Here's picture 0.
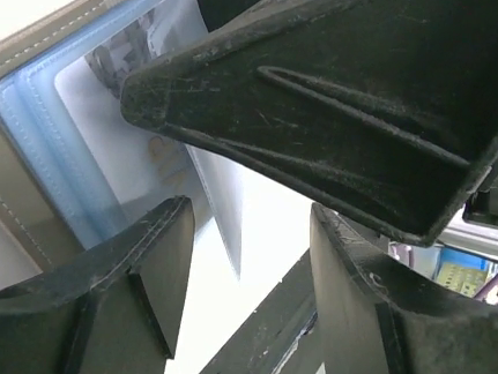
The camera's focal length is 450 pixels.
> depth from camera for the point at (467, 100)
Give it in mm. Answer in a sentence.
The point at (467, 100) sits about 94 mm away.
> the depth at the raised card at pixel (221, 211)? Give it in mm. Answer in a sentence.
I'd estimate 164 mm.
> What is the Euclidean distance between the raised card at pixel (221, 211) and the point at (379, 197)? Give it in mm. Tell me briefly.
~71 mm
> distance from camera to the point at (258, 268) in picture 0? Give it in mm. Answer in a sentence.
It's 260 mm away.
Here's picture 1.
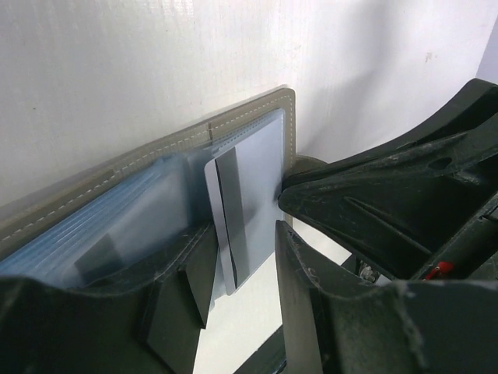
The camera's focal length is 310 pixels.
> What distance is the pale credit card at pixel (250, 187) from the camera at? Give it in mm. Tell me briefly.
Around 155 mm.
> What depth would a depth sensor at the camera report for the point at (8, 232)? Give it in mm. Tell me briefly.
Around 90 mm.
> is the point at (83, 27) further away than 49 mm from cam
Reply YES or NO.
YES
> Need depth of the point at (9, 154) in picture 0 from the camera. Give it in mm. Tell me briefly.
About 122 mm.
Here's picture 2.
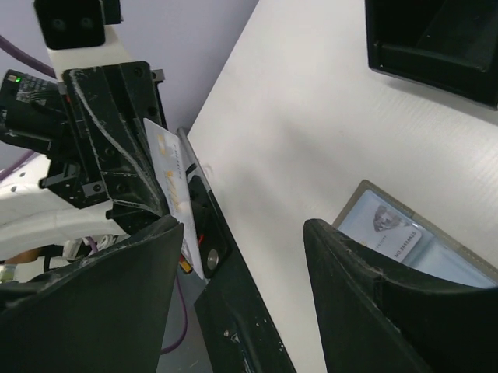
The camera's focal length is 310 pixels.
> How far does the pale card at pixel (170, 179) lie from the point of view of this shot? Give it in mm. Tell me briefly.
Somewhere near 168 mm.
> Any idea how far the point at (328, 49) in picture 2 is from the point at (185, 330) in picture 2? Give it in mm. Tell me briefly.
~462 mm
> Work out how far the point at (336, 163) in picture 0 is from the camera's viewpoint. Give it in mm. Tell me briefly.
Somewhere near 106 mm.
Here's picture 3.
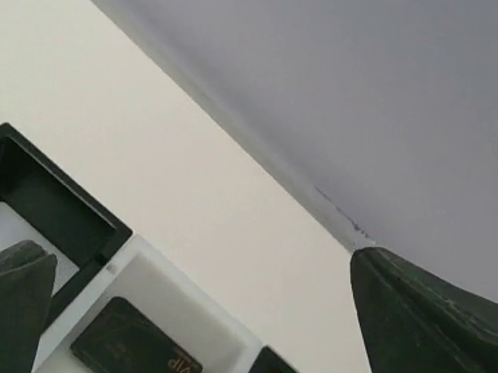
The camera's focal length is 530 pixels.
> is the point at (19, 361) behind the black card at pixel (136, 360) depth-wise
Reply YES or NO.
NO
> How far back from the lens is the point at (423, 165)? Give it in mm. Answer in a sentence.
The depth is 530 mm.
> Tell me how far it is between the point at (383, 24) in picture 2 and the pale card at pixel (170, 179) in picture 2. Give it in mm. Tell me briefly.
Close to 226 mm.
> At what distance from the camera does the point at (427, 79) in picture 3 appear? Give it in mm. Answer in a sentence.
The point at (427, 79) in picture 3 sits about 482 mm away.
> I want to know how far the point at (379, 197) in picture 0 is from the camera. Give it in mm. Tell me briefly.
106 mm, roughly.
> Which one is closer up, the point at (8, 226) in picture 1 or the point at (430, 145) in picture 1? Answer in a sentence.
The point at (8, 226) in picture 1 is closest.
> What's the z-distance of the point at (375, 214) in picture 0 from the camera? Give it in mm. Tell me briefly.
Approximately 106 mm.
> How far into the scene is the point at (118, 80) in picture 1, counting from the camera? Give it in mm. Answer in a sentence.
Its depth is about 97 mm.
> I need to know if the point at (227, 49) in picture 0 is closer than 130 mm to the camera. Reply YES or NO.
YES
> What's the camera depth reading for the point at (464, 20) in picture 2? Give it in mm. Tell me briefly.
Roughly 254 mm from the viewpoint.
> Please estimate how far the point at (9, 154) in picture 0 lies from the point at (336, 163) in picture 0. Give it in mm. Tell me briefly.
Just about 86 mm.
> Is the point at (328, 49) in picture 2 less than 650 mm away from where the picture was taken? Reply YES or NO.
YES
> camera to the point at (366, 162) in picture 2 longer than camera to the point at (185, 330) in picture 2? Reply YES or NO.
NO
